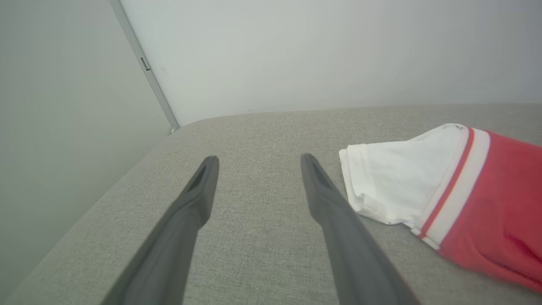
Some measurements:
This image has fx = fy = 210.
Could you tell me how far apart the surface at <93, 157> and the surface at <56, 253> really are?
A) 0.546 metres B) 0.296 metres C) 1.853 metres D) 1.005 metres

B) 0.296 metres

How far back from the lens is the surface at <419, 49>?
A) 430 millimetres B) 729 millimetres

A) 430 millimetres

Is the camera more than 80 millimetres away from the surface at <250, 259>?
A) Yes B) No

A) Yes

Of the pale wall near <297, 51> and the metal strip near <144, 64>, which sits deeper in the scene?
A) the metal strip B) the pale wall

A) the metal strip

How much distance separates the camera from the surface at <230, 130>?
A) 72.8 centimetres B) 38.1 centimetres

B) 38.1 centimetres

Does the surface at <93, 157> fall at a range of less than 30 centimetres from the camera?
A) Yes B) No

B) No

